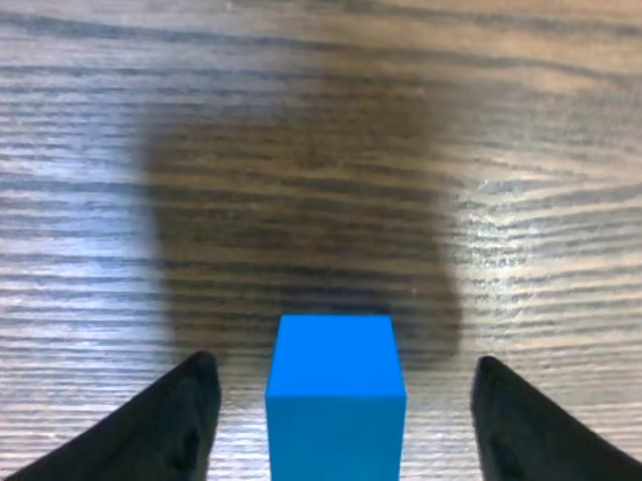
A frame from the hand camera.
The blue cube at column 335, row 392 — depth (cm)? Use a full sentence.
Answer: Seen from the camera, the blue cube at column 335, row 392 lies at a depth of 7.8 centimetres.
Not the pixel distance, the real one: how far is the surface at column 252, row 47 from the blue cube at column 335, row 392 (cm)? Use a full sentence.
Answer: The blue cube at column 335, row 392 lies at a distance from the surface at column 252, row 47 of about 6.4 centimetres.
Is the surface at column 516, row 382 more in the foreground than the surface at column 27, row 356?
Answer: yes
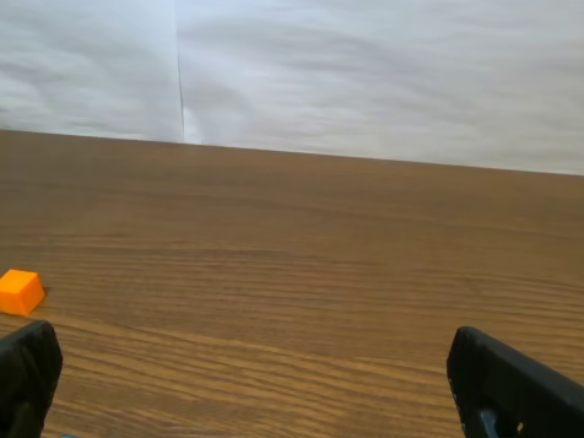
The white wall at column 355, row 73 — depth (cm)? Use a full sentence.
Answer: Seen from the camera, the white wall at column 355, row 73 lies at a depth of 57.6 centimetres.
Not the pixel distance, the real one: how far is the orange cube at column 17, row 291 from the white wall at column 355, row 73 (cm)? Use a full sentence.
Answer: The white wall at column 355, row 73 lies at a distance from the orange cube at column 17, row 291 of about 48.9 centimetres.
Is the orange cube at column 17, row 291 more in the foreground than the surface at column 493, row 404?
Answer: no
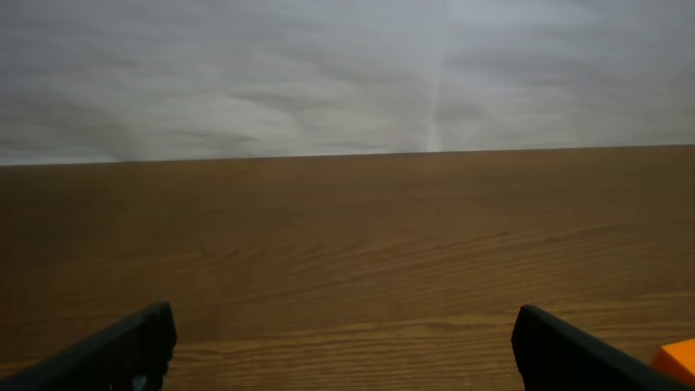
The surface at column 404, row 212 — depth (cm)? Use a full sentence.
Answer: Seen from the camera, the surface at column 404, row 212 lies at a depth of 48.1 centimetres.
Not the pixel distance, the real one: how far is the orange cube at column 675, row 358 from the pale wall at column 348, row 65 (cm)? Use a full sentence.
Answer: The pale wall at column 348, row 65 lies at a distance from the orange cube at column 675, row 358 of about 51.9 centimetres.
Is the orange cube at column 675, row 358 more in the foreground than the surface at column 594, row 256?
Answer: yes
